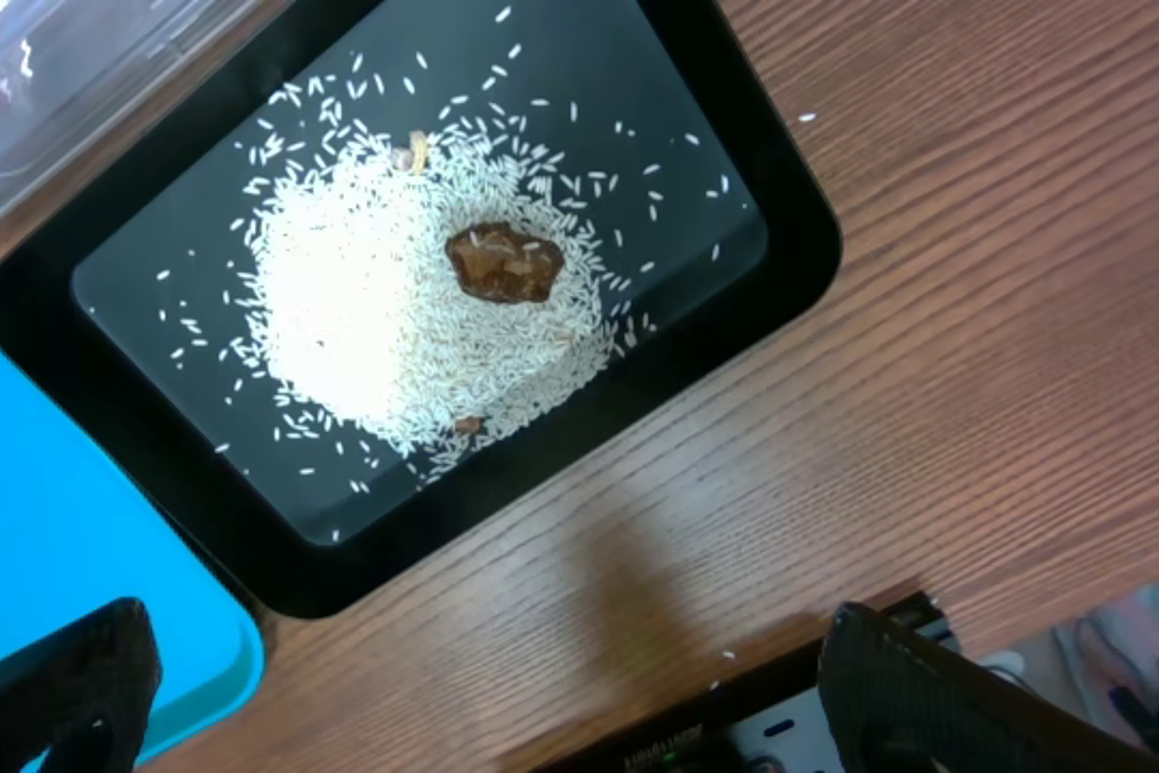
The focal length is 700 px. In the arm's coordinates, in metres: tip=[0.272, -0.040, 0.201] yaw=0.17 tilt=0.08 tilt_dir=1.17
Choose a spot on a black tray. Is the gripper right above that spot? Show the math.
Black tray: pixel (722, 303)
Spot straight below the gripper: (468, 299)
Offset right in the picture ≈ 0.106 m
Offset up in the picture ≈ -0.005 m
Picture right, in the arm's axes = (cos(yaw), sin(yaw)) = (cos(0.17), sin(0.17)) = (0.986, 0.169)
Picture up, in the arm's axes = (-sin(yaw), cos(yaw)) = (-0.169, 0.986)
Move = offset right · picture right + offset up · picture up = 0.106 · (0.986, 0.169) + (-0.005) · (-0.169, 0.986) = (0.105, 0.013) m
Target = tip + move = (0.272, -0.040) + (0.105, 0.013) = (0.377, -0.027) m
Length of the move = √(0.105² + 0.013²) = 0.106 m
Lined up (within 0.02 m)? 0.106 ≥ 0.02, so no
